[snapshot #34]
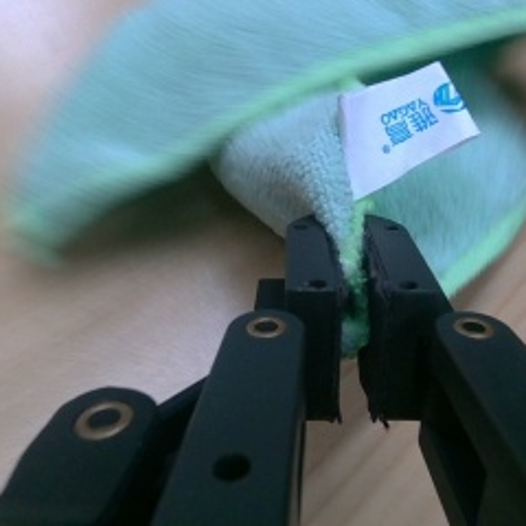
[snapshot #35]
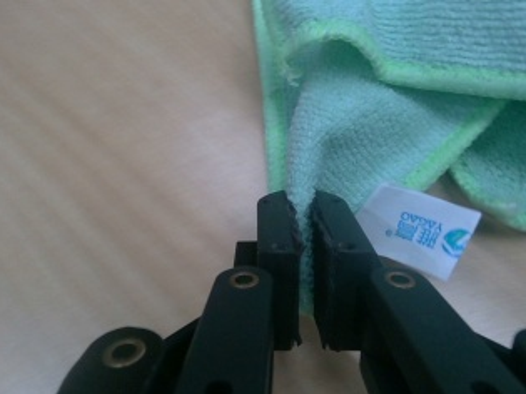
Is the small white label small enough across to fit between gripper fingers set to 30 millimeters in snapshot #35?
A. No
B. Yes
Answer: B
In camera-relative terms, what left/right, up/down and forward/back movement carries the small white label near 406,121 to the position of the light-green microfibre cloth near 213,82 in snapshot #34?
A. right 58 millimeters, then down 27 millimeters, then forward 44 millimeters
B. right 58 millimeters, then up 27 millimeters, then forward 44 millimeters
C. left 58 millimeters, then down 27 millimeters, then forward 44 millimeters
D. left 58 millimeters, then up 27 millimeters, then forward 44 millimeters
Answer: D
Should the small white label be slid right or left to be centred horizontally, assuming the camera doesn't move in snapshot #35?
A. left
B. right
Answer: A
